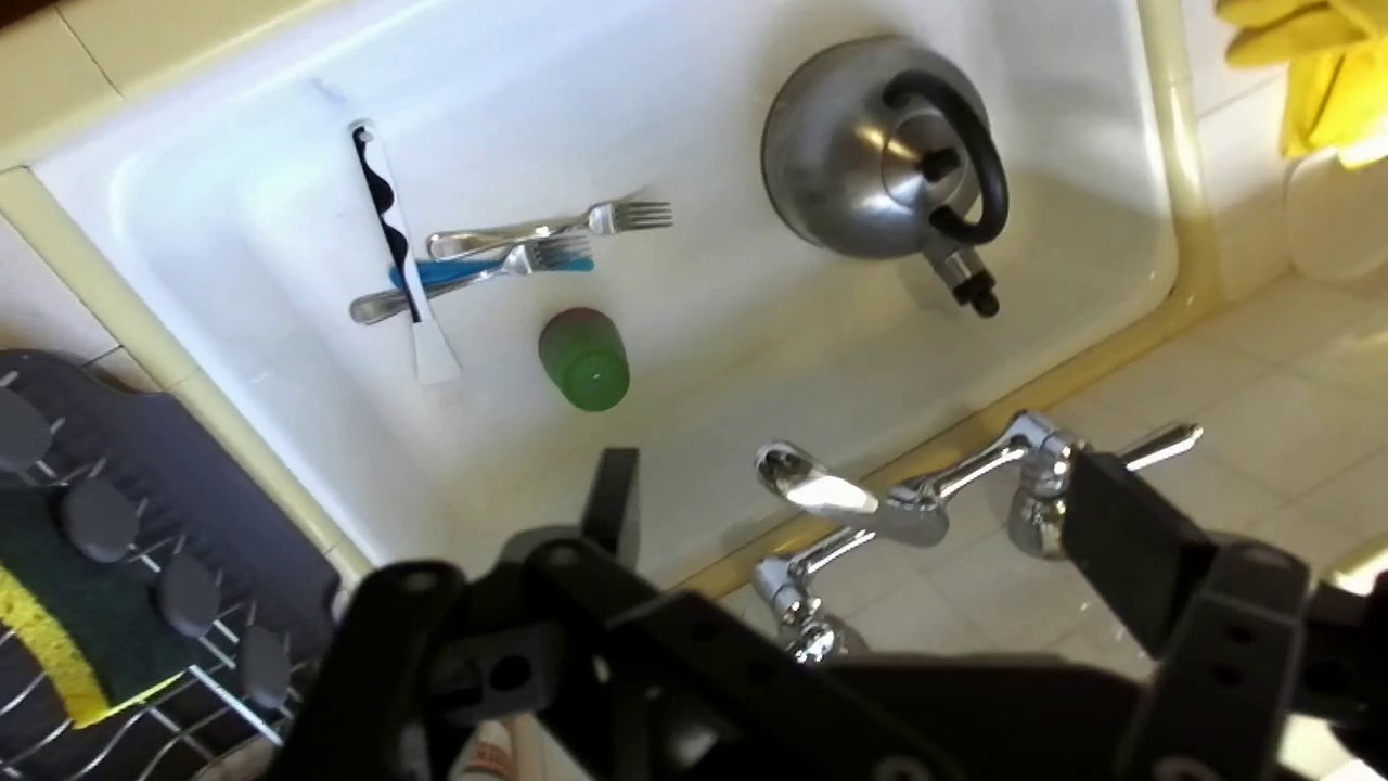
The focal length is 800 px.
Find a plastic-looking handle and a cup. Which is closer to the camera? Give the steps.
Plastic-looking handle: pixel (988, 169), depth ~ 54.9 cm
Cup: pixel (587, 361), depth ~ 64.8 cm
Comparison: 54.9 < 64.8
Answer: plastic-looking handle
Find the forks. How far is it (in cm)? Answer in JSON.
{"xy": [601, 219], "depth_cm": 71.3}
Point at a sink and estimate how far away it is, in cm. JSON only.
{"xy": [704, 359], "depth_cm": 79.0}
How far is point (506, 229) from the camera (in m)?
0.694
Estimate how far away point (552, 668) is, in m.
0.115
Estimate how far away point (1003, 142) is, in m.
0.769
